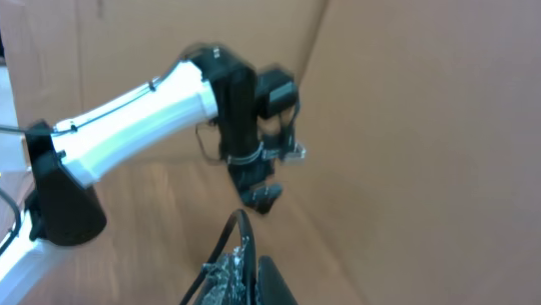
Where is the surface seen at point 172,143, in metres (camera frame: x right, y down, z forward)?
(-0.319, -0.029, 1.035)

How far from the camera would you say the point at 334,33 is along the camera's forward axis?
0.870m

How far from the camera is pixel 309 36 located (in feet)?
3.331

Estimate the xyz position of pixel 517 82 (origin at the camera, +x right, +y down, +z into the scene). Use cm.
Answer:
(37.3, -10.6, 50.5)

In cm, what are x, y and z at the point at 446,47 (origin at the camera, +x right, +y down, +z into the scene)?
(32.1, -19.1, 60.3)

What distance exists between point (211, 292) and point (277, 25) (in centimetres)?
97.5

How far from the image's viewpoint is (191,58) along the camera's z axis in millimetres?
411

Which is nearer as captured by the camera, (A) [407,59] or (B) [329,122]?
(A) [407,59]

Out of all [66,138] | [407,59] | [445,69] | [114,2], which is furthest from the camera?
[114,2]

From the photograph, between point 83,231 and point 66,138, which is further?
point 83,231

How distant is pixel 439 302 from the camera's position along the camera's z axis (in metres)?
0.622

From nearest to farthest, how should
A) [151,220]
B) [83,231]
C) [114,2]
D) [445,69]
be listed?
[83,231] → [445,69] → [114,2] → [151,220]

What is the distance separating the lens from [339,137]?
0.858 metres

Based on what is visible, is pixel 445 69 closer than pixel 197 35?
Yes

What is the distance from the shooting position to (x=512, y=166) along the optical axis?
1.684 ft

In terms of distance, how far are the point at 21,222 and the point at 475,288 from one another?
69.6 centimetres

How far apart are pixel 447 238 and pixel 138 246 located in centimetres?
66.0

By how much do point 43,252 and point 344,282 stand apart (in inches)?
26.40

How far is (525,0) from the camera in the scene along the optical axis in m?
0.498

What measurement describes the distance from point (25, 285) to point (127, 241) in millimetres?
370

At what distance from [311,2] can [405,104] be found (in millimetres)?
466

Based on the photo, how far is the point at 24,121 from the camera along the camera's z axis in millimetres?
801

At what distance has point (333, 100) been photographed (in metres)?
0.876
